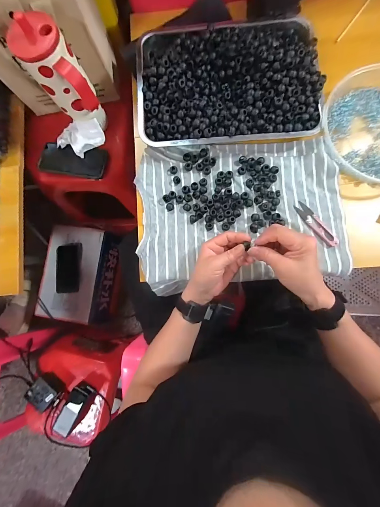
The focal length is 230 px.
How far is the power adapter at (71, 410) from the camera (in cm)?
65.3
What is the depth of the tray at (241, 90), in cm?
44.8
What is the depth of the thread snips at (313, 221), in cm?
43.2
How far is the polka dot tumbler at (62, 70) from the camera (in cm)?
45.3
